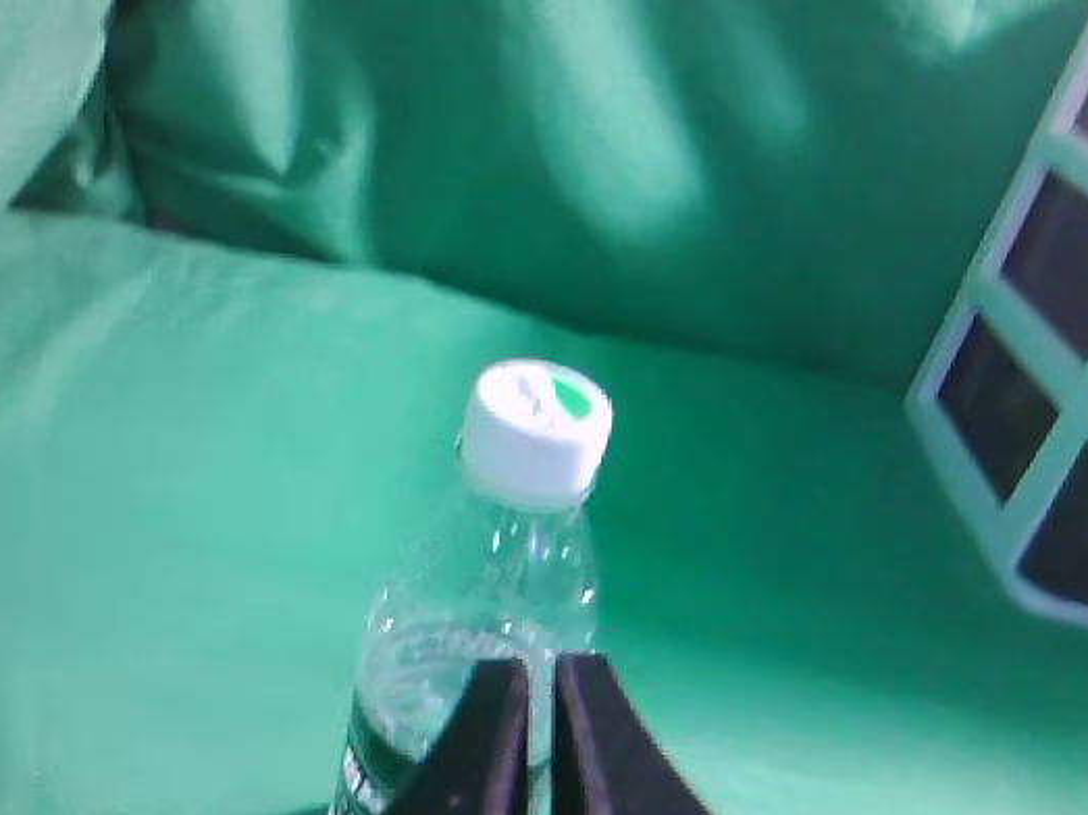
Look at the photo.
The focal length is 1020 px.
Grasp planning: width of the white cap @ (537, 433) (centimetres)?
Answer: Approximately 3.2 centimetres.
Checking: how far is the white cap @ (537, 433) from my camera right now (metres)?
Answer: Approximately 0.218 metres.
